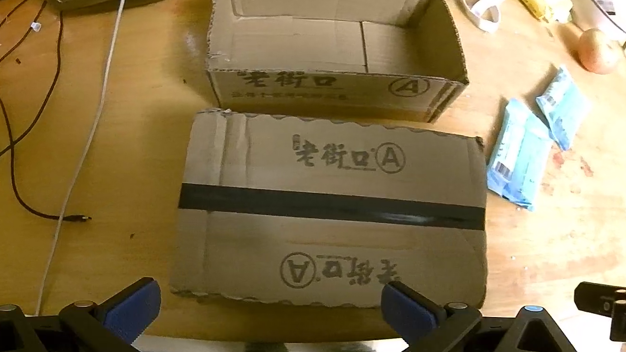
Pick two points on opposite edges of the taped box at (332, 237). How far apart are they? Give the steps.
True size ≈ 12.5 cm
Endpoints: (326, 305), (343, 122)
Apparent size = √((343 − 326)² + (305 − 122)²) = 184 px
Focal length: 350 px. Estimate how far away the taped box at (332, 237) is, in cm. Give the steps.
Depth = focal length × true size / apparent size = 350 × 12.5 / 184 = 23.8 cm
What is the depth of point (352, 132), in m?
0.24
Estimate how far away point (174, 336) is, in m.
0.29
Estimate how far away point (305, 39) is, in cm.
35.1
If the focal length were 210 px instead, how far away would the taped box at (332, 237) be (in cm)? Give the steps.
Depth = focal length × true size / apparent size = 210 × 12.5 / 184 = 14.3 cm
